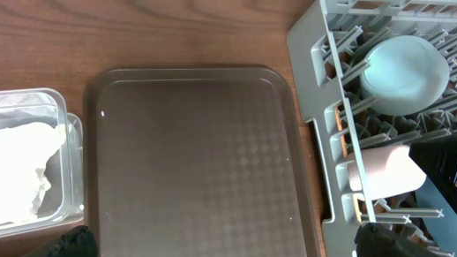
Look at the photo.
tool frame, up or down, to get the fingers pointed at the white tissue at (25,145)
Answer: down
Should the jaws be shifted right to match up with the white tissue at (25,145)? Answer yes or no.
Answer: no
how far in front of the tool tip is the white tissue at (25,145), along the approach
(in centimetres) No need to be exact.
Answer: 22 cm
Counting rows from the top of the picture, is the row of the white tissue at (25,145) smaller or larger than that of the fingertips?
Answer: smaller
